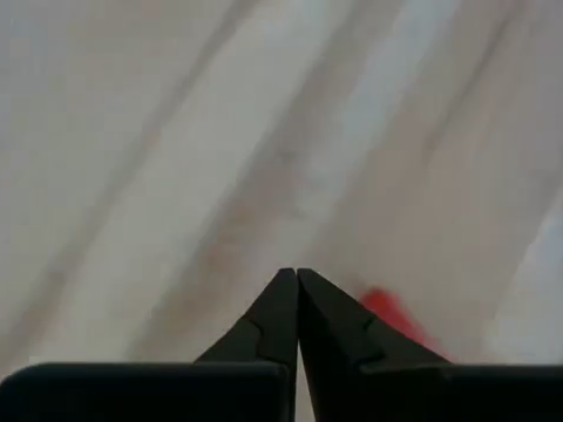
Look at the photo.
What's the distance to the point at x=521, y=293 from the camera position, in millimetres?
Estimated at 193 millimetres.
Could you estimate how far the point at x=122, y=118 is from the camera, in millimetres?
The depth is 165 millimetres.
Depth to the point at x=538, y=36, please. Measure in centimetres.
I'd estimate 20.8 centimetres.
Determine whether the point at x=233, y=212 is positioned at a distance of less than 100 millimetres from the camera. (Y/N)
N
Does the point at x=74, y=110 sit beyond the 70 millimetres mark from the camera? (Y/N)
Y
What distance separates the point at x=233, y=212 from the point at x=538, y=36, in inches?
Estimated: 7.3 inches.
